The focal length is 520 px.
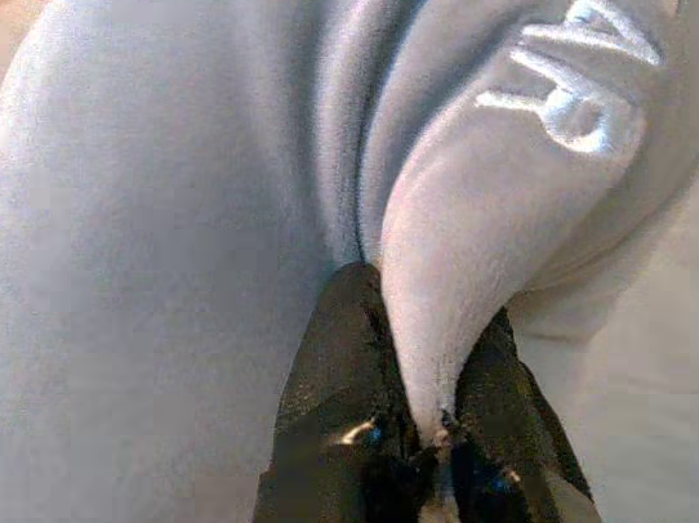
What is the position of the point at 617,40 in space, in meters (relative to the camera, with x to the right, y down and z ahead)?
(0.040, -0.033, 0.077)

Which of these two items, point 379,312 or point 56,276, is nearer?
point 379,312

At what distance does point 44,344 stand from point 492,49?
0.294 ft

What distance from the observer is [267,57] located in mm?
100

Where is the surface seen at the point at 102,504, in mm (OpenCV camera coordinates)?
(-40, 39, 87)

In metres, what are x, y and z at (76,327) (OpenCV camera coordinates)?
(-0.047, 0.011, 0.092)

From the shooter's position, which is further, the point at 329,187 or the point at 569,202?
the point at 329,187

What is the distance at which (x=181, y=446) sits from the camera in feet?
0.29

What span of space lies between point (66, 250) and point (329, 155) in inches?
1.95

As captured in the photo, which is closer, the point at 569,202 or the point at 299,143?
the point at 569,202

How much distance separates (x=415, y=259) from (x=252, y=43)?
5.9 cm

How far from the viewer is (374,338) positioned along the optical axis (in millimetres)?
67

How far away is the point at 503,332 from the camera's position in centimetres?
6.7

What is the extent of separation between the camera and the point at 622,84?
0.246ft

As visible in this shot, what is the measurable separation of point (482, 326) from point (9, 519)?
79 millimetres

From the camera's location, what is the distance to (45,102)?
10.1cm

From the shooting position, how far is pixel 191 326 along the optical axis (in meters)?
0.09

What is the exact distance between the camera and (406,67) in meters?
0.09

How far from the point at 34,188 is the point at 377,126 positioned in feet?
0.21

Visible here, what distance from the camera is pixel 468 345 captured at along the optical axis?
0.216 ft

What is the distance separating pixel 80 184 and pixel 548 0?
8.6 cm
